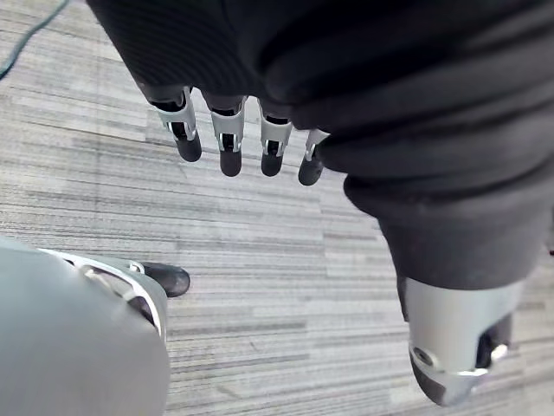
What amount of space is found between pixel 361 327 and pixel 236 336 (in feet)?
0.94

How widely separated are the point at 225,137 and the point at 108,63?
67.0cm

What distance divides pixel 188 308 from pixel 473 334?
52.2 cm

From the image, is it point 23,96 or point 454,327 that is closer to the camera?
point 454,327

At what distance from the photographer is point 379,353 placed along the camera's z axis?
60.3 cm

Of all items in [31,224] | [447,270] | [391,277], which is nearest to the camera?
[447,270]

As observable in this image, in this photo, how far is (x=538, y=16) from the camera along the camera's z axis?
39 mm

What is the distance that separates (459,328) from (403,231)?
3.7 cm

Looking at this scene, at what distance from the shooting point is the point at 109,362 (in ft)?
0.47

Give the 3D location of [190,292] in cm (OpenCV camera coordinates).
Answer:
(-18.9, 15.3, 52.4)

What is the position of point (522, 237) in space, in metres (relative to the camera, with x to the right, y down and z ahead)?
(0.057, 0.005, 0.062)

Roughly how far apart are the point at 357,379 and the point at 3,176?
0.82 m

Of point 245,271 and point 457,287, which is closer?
point 457,287

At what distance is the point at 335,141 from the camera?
0.228 ft

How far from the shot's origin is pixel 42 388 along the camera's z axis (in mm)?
102

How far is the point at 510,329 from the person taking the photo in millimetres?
79

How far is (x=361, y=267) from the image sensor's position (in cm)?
65.6

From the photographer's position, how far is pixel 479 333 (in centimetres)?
7.9

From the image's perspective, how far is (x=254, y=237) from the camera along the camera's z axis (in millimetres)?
598

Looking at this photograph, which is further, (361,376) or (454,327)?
(361,376)

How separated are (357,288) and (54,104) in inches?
30.97

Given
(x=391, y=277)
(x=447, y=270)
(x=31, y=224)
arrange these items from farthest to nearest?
(x=391, y=277) → (x=31, y=224) → (x=447, y=270)

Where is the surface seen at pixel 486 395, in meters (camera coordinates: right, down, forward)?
(0.513, 0.455, 0.660)
